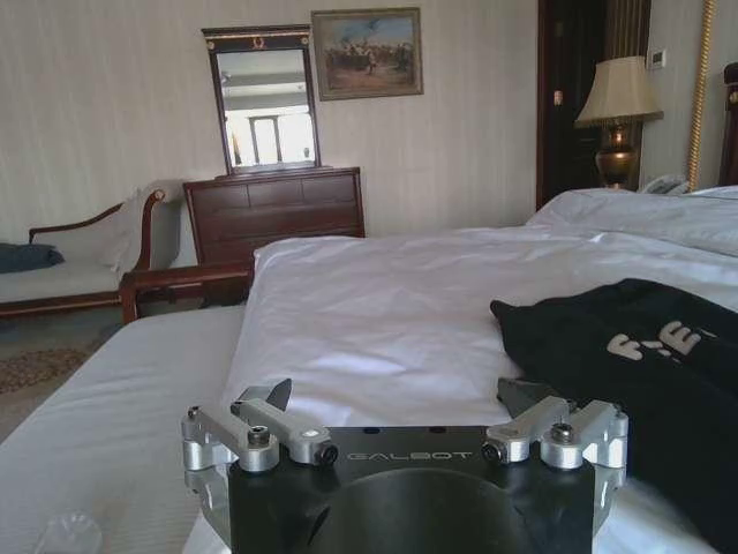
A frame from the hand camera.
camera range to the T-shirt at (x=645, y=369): 0.53 metres.
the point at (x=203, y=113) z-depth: 3.29 metres.
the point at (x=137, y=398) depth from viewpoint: 0.95 metres.
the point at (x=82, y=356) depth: 2.47 metres.
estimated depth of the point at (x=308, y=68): 3.31 metres.
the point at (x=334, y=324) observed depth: 0.79 metres.
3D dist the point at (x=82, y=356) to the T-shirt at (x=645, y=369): 2.73 metres.
